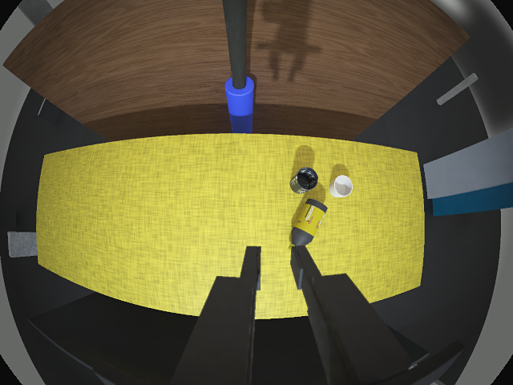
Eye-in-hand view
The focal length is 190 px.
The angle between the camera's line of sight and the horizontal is 81°.
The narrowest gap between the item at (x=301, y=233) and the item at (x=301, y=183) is 17 millimetres.
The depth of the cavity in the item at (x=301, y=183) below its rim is 68 millimetres.
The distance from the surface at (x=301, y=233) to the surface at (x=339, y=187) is 180 millimetres.
